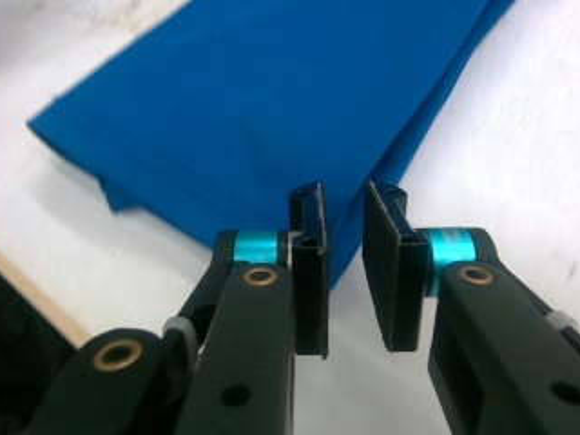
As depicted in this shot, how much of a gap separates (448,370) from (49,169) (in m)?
0.209

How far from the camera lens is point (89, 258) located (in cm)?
16.9

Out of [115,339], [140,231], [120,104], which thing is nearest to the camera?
[115,339]

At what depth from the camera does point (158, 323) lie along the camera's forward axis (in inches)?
5.67

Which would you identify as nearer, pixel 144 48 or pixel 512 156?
pixel 512 156

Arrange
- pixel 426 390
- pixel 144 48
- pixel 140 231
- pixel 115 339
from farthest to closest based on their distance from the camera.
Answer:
pixel 144 48
pixel 140 231
pixel 426 390
pixel 115 339

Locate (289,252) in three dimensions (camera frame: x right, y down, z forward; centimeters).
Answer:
(0.0, 0.7, 8.4)

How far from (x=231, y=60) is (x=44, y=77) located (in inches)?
5.34

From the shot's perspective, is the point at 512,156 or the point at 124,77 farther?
the point at 124,77

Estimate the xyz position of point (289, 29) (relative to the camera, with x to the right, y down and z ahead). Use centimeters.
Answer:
(0.0, -9.4, 19.6)

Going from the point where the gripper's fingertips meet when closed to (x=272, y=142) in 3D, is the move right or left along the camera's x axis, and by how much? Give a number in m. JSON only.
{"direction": "left", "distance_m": 0.020}

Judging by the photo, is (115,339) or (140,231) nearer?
(115,339)

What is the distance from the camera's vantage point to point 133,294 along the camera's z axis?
0.504 feet

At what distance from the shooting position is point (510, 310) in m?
0.061

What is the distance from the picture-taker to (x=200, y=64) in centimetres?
19.8

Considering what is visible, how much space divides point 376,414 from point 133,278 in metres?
0.103

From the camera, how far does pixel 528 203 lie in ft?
0.418

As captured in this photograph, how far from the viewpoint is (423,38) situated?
0.555 ft

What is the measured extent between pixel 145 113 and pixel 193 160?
0.040 m

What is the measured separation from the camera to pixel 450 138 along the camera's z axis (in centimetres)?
14.8

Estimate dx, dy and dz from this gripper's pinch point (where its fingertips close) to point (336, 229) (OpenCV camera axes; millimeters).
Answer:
(2, -3, 10)

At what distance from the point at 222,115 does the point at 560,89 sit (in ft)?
0.450

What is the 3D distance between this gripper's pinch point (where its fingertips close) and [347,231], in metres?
0.013

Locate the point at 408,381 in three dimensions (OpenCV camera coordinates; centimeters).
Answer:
(3.4, 4.8, 11.3)

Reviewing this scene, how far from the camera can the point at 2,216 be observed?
0.197 meters

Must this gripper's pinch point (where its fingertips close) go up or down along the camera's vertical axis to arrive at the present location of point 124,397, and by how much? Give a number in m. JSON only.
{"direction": "down", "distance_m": 0.016}

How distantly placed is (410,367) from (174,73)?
0.170m
